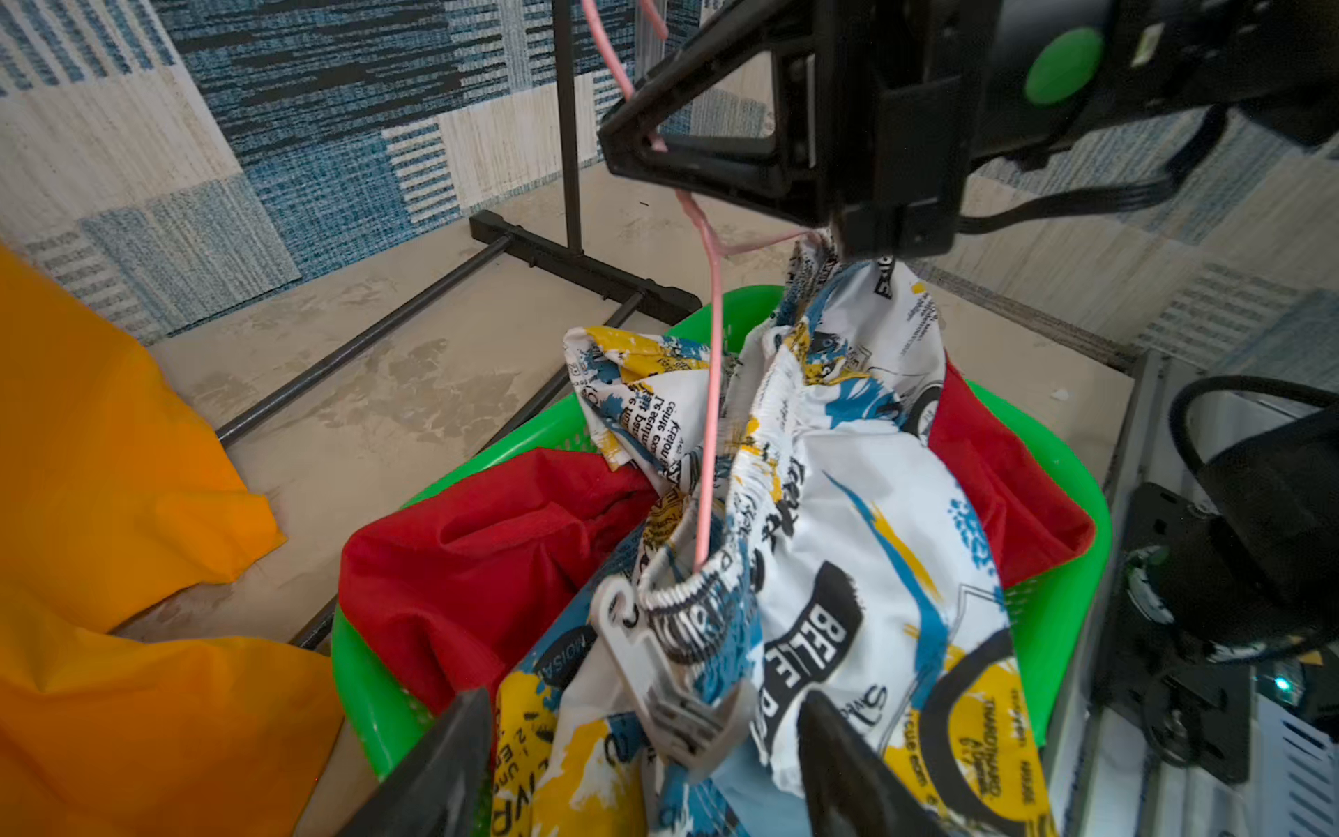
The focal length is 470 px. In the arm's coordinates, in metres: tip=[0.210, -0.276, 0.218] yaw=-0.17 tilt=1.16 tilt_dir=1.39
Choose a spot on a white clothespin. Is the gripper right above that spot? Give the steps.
White clothespin: at (676, 715)
Where the gripper would land: (643, 706)
Gap right in the picture ≈ 0.008 m
Gap up in the picture ≈ -0.002 m
Picture right, in the arm's axes = (cos(yaw), sin(yaw)) = (cos(-0.17), sin(-0.17)) = (0.986, -0.169)
Picture up, in the arm's axes = (-sin(yaw), cos(yaw)) = (0.169, 0.986)
Move = gap right · picture right + gap up · picture up = 0.008 · (0.986, -0.169) + (-0.002) · (0.169, 0.986) = (0.008, -0.003) m
Goal = tip + move = (0.210, -0.276) + (0.008, -0.003) = (0.218, -0.279) m
Distance to move = √(0.008² + (-0.003)²) = 0.009 m
Lined up (within 0.02 m)? 0.009 < 0.02, so yes
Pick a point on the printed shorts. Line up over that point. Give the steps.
Printed shorts: at (832, 506)
Where the gripper would land: (643, 706)
Gap right in the picture ≈ 0.075 m
Gap up in the picture ≈ 0.069 m
Picture right, in the arm's axes = (cos(yaw), sin(yaw)) = (cos(-0.17), sin(-0.17)) = (0.986, -0.169)
Picture up, in the arm's axes = (-sin(yaw), cos(yaw)) = (0.169, 0.986)
Move = gap right · picture right + gap up · picture up = 0.075 · (0.986, -0.169) + 0.069 · (0.169, 0.986) = (0.086, 0.055) m
Goal = tip + move = (0.210, -0.276) + (0.086, 0.055) = (0.296, -0.221) m
Distance to move = √(0.086² + 0.055²) = 0.102 m
Lined up to begin with (within 0.02 m)? 0.102 ≥ 0.02, so no
